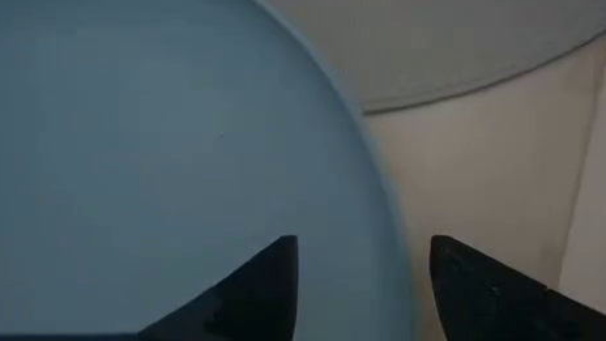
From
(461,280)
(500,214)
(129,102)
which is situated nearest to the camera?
(461,280)

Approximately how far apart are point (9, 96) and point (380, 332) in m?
0.151

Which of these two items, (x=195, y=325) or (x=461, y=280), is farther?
(x=461, y=280)

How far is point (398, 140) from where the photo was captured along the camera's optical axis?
0.457ft

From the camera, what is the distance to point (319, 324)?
128 millimetres

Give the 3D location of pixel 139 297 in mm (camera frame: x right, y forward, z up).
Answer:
(-53, 139, -41)

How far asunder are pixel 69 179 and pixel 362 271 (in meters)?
0.104

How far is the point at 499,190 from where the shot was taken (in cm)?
13.3

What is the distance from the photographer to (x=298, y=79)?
14.4 centimetres

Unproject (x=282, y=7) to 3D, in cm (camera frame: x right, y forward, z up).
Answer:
(-0.7, 15.3, 5.8)

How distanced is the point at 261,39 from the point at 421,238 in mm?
85

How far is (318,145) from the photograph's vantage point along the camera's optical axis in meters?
0.139

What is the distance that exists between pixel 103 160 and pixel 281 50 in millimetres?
72

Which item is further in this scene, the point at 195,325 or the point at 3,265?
the point at 3,265

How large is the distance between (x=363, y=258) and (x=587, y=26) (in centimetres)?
11.3

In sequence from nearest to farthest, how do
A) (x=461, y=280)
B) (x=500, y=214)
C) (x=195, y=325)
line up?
(x=195, y=325) → (x=461, y=280) → (x=500, y=214)

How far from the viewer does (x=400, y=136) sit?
5.49 inches

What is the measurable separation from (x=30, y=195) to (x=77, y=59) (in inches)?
1.97

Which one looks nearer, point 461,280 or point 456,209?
point 461,280

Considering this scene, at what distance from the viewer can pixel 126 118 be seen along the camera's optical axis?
15.1 centimetres

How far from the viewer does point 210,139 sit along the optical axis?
146 mm

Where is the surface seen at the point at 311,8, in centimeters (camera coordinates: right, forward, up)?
(0.3, 15.2, 5.7)

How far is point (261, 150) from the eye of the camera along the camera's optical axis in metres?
0.142
